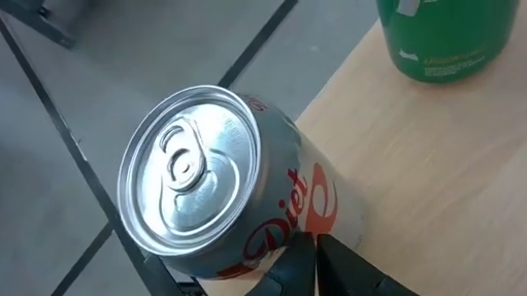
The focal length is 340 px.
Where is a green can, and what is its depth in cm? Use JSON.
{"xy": [445, 34], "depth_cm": 15.0}
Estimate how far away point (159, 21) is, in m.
1.91
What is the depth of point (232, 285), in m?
0.22
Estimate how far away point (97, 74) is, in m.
2.04
